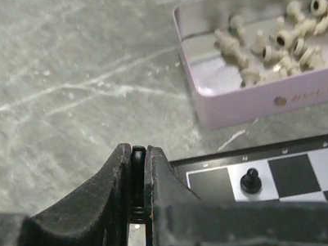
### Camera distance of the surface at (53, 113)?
That's 35.5 centimetres.

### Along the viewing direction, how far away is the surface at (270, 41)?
Estimated at 36.0 centimetres.

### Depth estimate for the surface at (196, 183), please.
Close to 27.9 centimetres.

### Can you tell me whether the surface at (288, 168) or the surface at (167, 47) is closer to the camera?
It looks like the surface at (288, 168) is nearer.

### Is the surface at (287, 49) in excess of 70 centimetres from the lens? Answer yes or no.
No.

